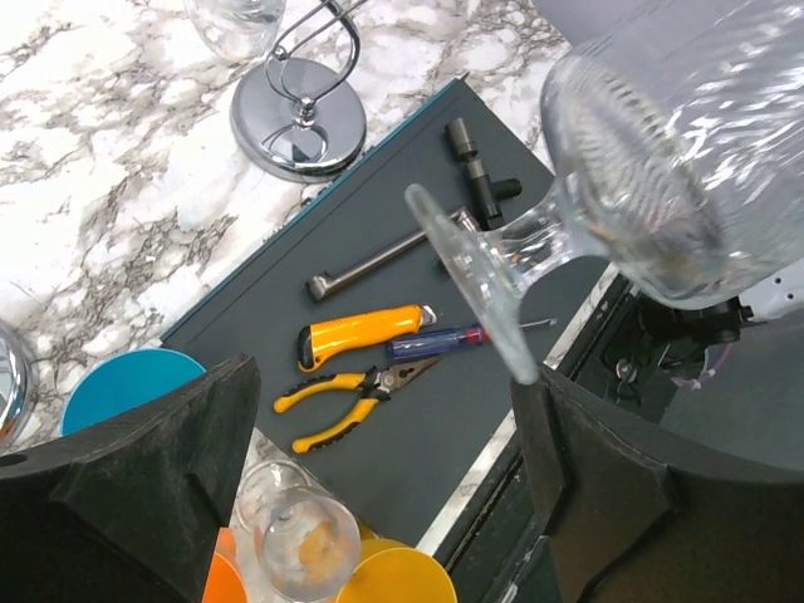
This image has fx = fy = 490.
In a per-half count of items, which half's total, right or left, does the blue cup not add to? right
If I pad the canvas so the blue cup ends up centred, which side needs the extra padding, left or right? left
